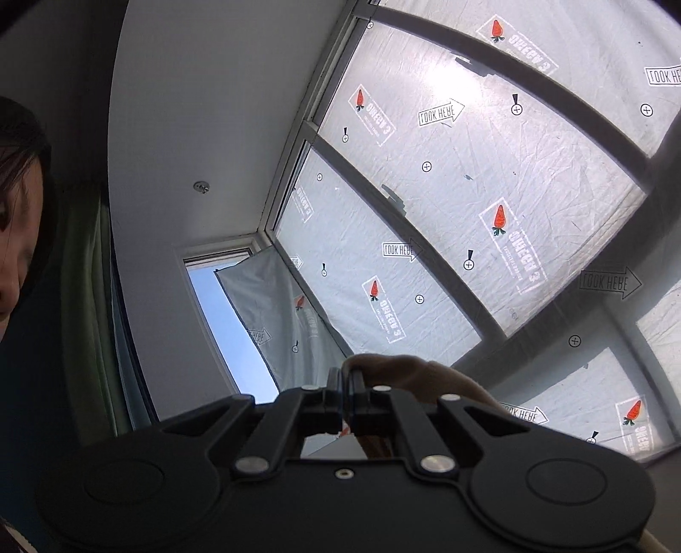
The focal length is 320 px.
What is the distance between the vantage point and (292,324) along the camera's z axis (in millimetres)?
1233

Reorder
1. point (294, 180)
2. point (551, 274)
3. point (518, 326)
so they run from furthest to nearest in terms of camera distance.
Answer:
point (294, 180)
point (518, 326)
point (551, 274)

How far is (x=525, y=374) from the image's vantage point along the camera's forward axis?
672 mm

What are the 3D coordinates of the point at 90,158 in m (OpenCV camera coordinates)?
(-0.926, -0.498, 0.783)

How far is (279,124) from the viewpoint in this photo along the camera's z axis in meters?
1.103

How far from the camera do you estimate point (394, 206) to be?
889 mm

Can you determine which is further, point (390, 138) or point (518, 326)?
point (390, 138)

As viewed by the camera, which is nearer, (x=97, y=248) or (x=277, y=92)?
(x=97, y=248)

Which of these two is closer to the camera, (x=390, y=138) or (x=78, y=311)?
(x=78, y=311)

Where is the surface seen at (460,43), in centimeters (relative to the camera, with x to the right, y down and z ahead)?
(28.6, -63.9, 57.6)

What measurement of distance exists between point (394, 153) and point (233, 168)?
678mm

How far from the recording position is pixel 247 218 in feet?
4.707

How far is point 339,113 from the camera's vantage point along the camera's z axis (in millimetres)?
960

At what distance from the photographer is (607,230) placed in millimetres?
467

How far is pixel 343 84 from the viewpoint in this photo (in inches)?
35.95

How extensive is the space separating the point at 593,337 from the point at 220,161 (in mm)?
1317

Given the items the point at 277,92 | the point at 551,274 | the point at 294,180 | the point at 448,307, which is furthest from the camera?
the point at 294,180

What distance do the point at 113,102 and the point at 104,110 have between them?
1.65 inches

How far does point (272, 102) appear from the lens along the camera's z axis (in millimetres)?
998

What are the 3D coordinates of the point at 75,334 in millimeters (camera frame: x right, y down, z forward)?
(-586, 84, 494)

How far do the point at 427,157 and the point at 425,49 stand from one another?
328 mm

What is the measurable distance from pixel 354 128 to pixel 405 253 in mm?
446

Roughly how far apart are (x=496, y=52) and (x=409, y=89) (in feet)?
0.932
